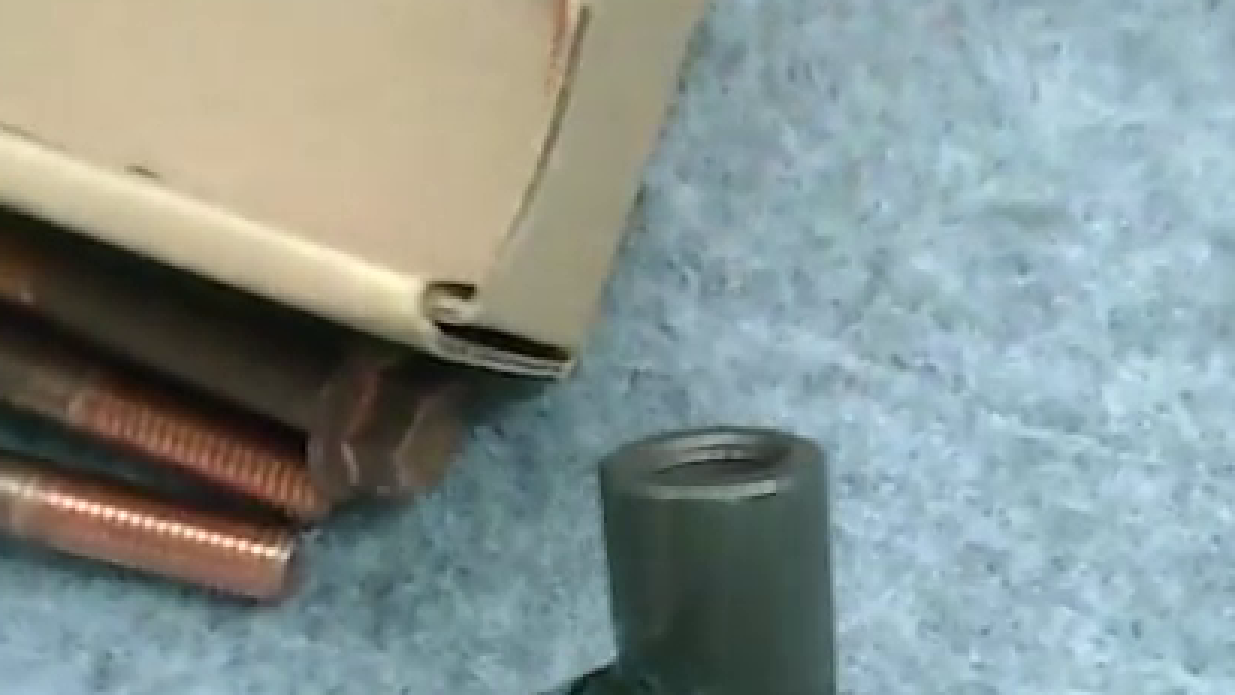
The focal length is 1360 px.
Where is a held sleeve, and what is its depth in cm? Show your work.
Position in the image: (717, 566)
Opposite edges: (624, 669), (834, 651)
Size in pixels = sqrt((834 - 624)**2 + (669 - 651)**2) = 211 px
Actual size ~ 1.6 cm
Depth = focal length * actual size / size in pixels = 1360 * 1.6 / 211 = 10.3 cm
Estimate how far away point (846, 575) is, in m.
0.154
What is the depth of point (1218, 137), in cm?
15.1
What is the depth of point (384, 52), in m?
0.154
